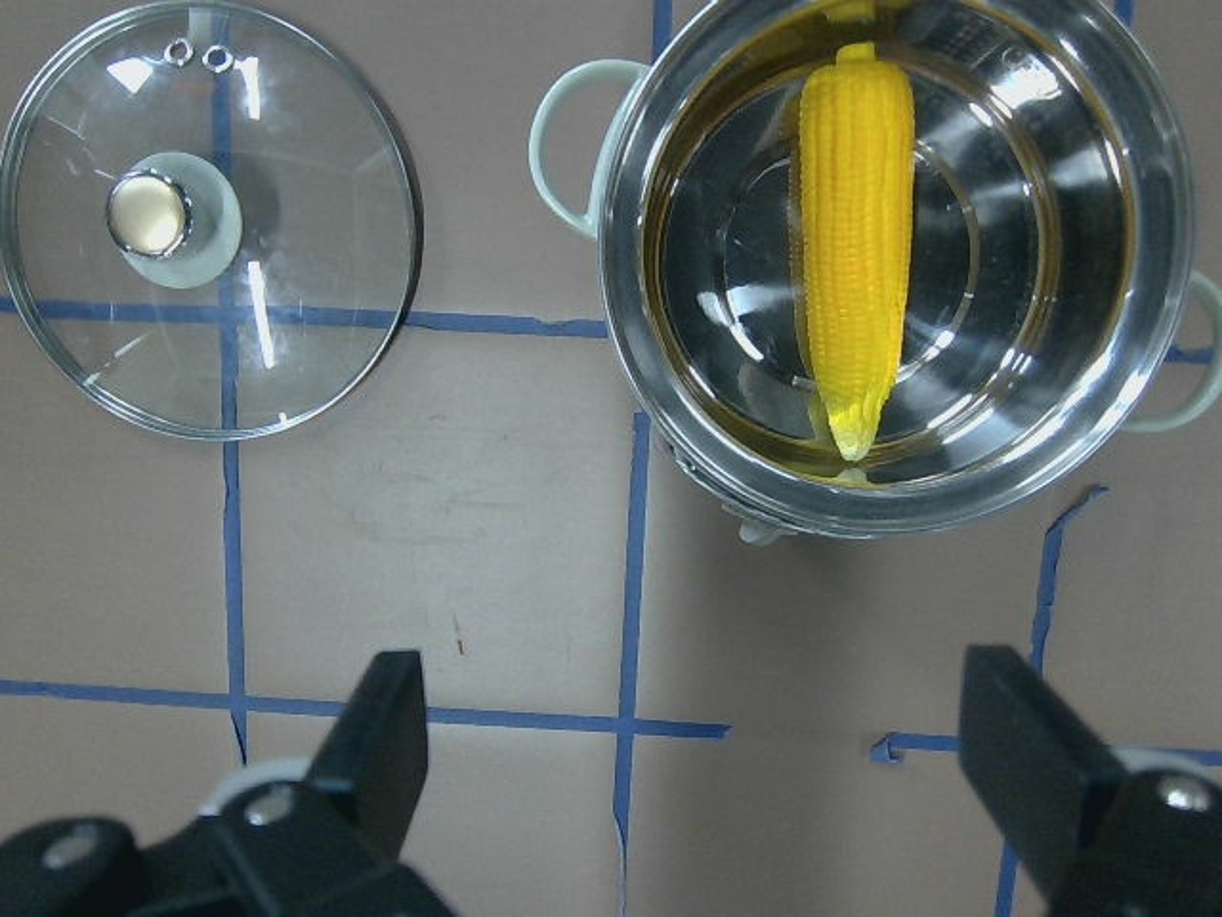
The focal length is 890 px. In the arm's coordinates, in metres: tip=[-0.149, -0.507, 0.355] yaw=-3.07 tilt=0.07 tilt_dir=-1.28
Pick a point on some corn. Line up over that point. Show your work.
Corn: at (854, 123)
Where the gripper would land: (670, 438)
Gap right in the image ≈ 0.080 m
Gap up in the image ≈ 0.148 m
Image right, in the arm's axes = (cos(yaw), sin(yaw)) = (cos(-3.07), sin(-3.07)) = (-0.997, -0.072)
Image up, in the arm's axes = (-sin(yaw), cos(yaw)) = (0.072, -0.997)
Move = gap right * image right + gap up * image up = 0.080 * (-0.997, -0.072) + 0.148 * (0.072, -0.997) = (-0.069, -0.153) m
New position = tip + move = (-0.149, -0.507) + (-0.069, -0.153) = (-0.218, -0.660) m
Length of the move = sqrt((-0.069)^2 + (-0.153)^2) = 0.168 m
Lined up to begin with (within 0.02 m)? 0.168 >= 0.02, so no
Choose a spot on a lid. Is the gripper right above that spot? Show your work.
Lid: at (210, 199)
Where the gripper would land: (670, 438)
Gap right in the image ≈ -0.234 m
Gap up in the image ≈ 0.130 m
Image right, in the arm's axes = (cos(yaw), sin(yaw)) = (cos(-3.07), sin(-3.07)) = (-0.997, -0.072)
Image up, in the arm's axes = (-sin(yaw), cos(yaw)) = (0.072, -0.997)
Move = gap right * image right + gap up * image up = -0.234 * (-0.997, -0.072) + 0.130 * (0.072, -0.997) = (0.243, -0.113) m
New position = tip + move = (-0.149, -0.507) + (0.243, -0.113) = (0.094, -0.620) m
Length of the move = sqrt(0.243^2 + (-0.113)^2) = 0.268 m
Lined up (within 0.02 m)? 0.268 >= 0.02, so no
